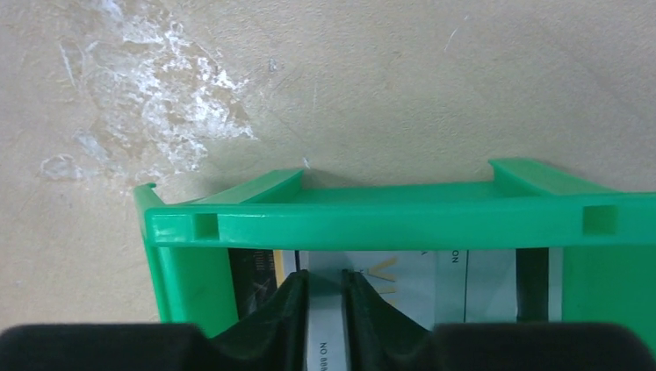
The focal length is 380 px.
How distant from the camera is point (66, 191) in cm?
19.3

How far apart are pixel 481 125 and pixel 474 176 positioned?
0.82 inches

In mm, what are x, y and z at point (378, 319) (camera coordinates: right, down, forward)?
(12, 31, 86)

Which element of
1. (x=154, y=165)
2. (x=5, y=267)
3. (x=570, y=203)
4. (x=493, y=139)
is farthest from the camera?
(x=5, y=267)

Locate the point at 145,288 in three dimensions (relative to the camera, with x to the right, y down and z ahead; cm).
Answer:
(-9.5, 5.4, 19.6)

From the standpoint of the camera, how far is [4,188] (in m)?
0.200

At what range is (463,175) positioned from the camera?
0.158m

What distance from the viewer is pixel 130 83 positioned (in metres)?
0.176

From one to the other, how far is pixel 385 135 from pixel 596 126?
0.267 feet

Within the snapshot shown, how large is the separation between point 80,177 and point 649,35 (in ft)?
0.826

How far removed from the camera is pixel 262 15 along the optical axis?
160 mm

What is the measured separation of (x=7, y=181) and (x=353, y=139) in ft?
0.601

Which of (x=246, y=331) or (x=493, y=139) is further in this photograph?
(x=493, y=139)

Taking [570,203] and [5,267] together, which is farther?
[5,267]

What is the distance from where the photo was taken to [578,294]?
0.147m

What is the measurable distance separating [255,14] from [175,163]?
0.076m

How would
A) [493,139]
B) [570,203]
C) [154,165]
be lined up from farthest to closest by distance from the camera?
[154,165] > [493,139] > [570,203]

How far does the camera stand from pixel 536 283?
15.5 cm

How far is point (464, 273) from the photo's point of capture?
0.156m

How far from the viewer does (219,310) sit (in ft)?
0.521

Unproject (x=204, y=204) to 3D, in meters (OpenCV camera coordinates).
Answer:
(-0.031, 0.005, 0.097)

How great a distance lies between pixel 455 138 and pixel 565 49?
0.167ft

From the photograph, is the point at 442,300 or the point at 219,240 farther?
the point at 442,300
